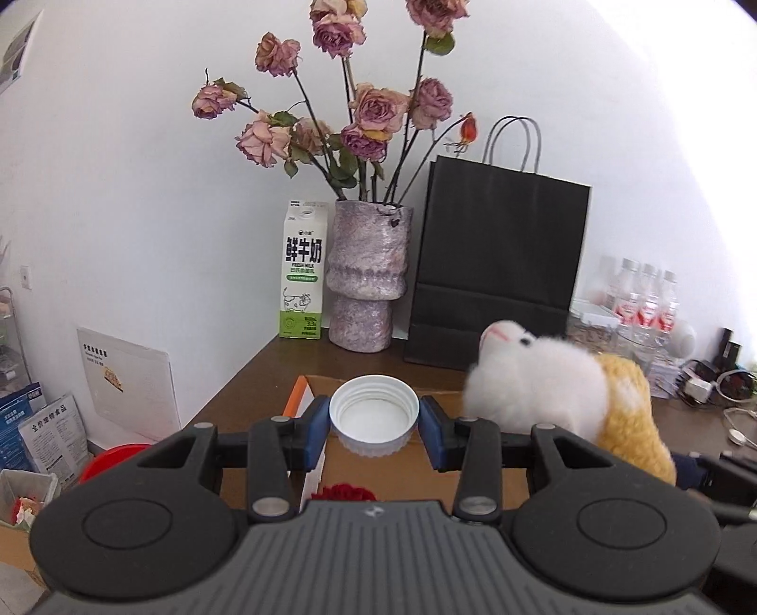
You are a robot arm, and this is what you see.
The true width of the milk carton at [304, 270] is 70 mm.
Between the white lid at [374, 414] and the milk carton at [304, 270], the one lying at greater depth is the milk carton.
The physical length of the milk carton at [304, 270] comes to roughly 235 mm.
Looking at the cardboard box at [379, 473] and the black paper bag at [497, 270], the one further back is the black paper bag.
